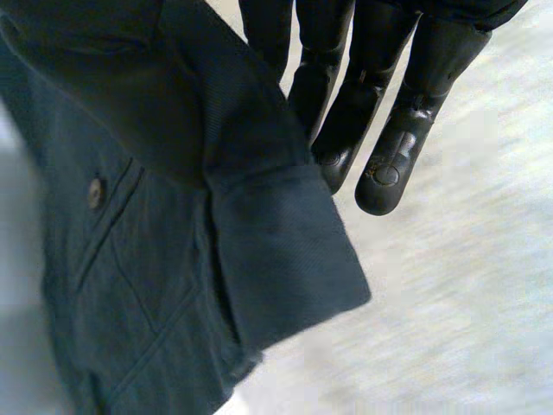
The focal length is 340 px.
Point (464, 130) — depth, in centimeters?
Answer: 53.7
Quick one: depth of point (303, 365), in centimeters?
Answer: 53.1
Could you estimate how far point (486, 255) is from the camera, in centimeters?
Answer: 50.4
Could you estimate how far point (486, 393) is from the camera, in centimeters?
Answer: 47.7
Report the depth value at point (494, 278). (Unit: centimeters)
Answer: 49.7
